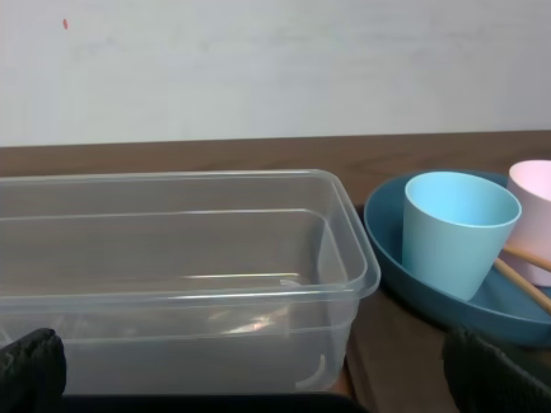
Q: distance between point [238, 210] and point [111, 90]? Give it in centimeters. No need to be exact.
About 34 centimetres.
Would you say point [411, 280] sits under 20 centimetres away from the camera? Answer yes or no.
No.
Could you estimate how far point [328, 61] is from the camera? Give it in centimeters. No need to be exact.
About 56 centimetres.
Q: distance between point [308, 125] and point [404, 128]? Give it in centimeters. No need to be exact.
About 14 centimetres.
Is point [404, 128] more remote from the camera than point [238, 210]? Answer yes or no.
Yes.
